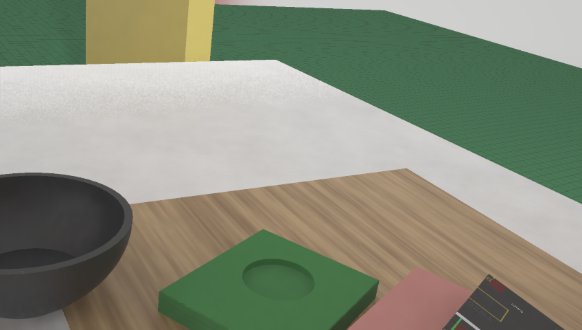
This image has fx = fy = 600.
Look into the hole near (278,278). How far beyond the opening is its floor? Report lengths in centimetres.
0.4 centimetres
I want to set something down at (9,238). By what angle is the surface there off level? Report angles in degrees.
47°
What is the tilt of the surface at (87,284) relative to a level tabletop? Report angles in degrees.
66°
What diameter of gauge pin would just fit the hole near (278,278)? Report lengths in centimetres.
4.0 centimetres
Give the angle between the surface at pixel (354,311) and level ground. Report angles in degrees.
89°
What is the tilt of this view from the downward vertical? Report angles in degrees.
68°
